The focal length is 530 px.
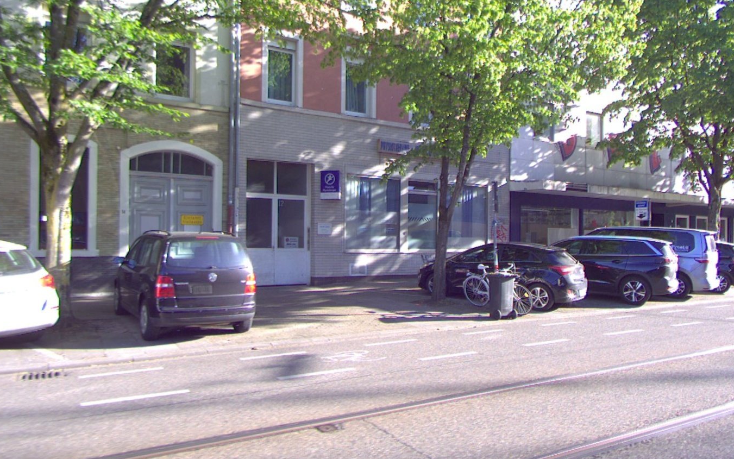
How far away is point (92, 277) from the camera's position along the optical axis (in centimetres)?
1288

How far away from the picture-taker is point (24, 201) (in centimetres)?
1218

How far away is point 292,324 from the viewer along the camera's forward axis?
9.74 metres

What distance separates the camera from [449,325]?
10099 millimetres

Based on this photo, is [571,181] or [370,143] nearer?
[370,143]

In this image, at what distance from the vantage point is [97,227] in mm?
12983

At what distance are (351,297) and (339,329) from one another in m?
3.82

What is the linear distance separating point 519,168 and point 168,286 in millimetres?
15914

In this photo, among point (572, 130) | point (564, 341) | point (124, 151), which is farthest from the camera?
point (572, 130)

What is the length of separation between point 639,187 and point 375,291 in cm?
1398

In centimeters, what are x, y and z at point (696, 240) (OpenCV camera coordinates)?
(907, 30, 1492)

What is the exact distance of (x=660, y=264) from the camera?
13501mm

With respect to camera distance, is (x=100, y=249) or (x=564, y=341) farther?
(x=100, y=249)

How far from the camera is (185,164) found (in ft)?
47.0

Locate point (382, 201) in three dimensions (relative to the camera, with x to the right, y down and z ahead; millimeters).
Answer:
(492, -867, 17583)

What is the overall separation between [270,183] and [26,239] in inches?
251

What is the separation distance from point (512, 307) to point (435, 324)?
2041 millimetres

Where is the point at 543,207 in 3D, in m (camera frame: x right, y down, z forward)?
(7.67, -0.92, 23.51)

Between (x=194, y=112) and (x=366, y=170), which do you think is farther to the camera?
(x=366, y=170)

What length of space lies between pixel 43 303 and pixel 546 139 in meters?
18.9

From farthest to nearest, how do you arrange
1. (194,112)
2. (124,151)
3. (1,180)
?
(194,112)
(124,151)
(1,180)

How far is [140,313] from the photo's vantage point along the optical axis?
8.33 meters

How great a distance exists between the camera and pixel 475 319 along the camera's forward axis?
1072 cm
